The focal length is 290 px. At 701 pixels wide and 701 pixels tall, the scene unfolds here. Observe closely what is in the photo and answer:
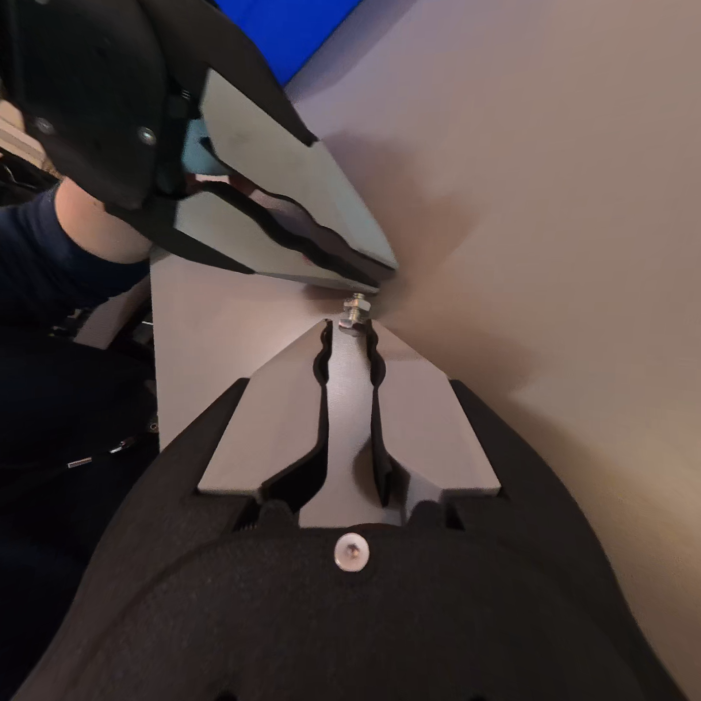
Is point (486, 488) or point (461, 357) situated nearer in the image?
point (486, 488)

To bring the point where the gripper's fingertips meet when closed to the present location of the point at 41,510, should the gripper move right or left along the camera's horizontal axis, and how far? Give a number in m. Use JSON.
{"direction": "left", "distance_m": 0.239}

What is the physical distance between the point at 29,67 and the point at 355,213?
126 millimetres

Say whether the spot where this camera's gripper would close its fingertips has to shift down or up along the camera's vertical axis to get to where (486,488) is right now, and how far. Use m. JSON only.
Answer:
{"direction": "down", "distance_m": 0.045}

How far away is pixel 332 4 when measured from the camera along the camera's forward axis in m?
0.228

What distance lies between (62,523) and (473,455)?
322 mm

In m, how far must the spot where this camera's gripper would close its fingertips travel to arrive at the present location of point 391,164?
0.107

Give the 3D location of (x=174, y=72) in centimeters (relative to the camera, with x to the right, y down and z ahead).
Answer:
(-6.2, -9.8, 10.4)

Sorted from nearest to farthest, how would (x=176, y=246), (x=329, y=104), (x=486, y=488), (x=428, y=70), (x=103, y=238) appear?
(x=486, y=488) < (x=176, y=246) < (x=428, y=70) < (x=329, y=104) < (x=103, y=238)

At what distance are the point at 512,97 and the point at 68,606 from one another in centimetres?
43.9

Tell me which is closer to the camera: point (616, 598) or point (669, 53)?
point (616, 598)

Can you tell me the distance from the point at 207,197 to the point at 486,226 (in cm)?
13.0

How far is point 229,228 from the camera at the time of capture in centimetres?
13.6

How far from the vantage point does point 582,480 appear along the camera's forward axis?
0.105 meters

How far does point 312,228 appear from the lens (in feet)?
0.666

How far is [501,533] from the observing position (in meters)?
0.056

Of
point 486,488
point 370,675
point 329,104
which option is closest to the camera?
point 370,675

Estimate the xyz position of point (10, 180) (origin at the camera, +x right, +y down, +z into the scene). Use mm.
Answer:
(-1556, -780, 1347)

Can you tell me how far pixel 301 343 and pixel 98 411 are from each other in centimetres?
28.9

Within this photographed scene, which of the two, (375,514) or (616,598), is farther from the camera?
(375,514)

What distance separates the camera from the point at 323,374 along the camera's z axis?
4.25 inches

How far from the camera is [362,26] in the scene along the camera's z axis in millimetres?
229

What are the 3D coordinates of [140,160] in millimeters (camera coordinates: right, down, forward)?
(-85, -77, 119)

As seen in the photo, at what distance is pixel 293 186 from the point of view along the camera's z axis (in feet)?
0.401

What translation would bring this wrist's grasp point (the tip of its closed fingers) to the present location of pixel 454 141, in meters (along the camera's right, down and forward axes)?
(0.058, -0.103, 0.012)

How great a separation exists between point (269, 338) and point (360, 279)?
7.8 centimetres

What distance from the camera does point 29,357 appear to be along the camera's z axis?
0.270 meters
